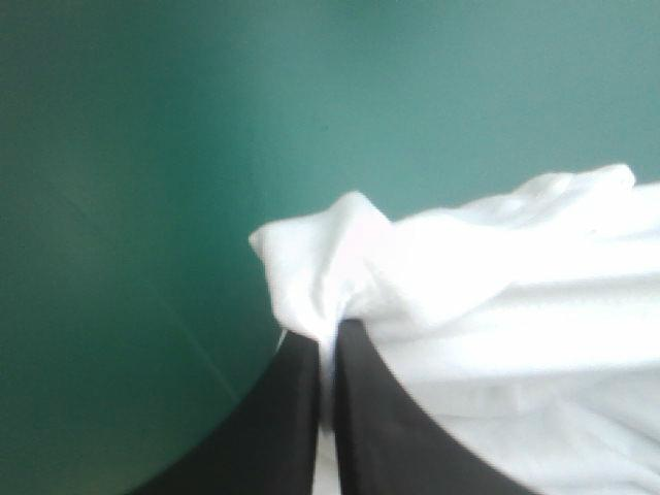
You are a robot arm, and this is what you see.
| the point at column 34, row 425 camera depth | 19.6cm |
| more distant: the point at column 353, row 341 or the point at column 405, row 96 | the point at column 405, row 96 |
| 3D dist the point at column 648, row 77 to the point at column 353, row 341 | 22.0cm |
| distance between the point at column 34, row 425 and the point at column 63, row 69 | 16.7cm |
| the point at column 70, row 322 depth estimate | 21.0cm |
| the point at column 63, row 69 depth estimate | 25.8cm |
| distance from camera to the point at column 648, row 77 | 24.0cm |
